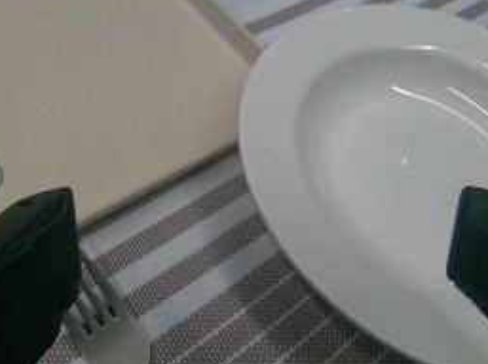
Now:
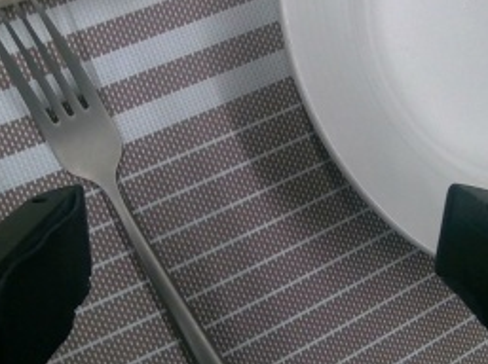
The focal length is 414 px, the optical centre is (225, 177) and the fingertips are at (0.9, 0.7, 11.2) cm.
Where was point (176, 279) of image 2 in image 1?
out of view
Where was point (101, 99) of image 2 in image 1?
[126, 306]
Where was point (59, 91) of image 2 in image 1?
[92, 307]
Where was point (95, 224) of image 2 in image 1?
out of view
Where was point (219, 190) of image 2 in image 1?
out of view
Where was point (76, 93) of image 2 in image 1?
[106, 305]
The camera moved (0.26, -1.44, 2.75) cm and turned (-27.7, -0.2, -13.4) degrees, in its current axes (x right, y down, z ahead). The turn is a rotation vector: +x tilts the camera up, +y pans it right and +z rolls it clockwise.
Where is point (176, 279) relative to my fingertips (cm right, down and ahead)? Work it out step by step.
Same point in image 1: out of view, so can't triangulate
Depth by eye ≈ 15.5 cm
Right of the camera = (x − centre x) × depth ÷ focal length = (176 − 225) × 15.5 ÷ 414 = -1.8 cm
Down from the camera = (y − centre y) × depth ÷ focal length = (279 − 177) × 15.5 ÷ 414 = 3.8 cm
Offset = (right, down, depth) − fingertips = (-1.8, 3.8, 15.5) − (0.9, 0.7, 11.2) = (-2.7, 3.1, 4.3) cm
Between the fingers? no
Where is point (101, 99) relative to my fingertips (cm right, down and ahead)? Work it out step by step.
Same point in image 1: (126, 306)
Lens distortion: small
With the camera's turn undone = (126, 306) rotated by (27.7, 0.2, 13.4) degrees = (126, 77)
Disparity in x = 126 − 101 = 25 px
Pixels from centre = 126 − 225 = -99 px
Depth = (focal length × move right − pixels from centre × move ahead) ÷ disparity = (414 × 0.26 − (-99) × 2.75) ÷ 25 = (107.64 − (-272.25)) ÷ 25 = 379.89 ÷ 25 = 15.2 cm
Right of the camera = (x − centre x) × depth ÷ focal length = (101 − 225) × 15.2 ÷ 414 = -4.6 cm
Down from the camera = (y − centre y) × depth ÷ focal length = (99 − 177) × 15.2 ÷ 414 = -2.9 cm
Offset = (right, down, depth) − fingertips = (-4.6, -2.9, 15.2) − (0.9, 0.7, 11.2) = (-5.5, -3.6, 4.0) cm
Between the fingers? no
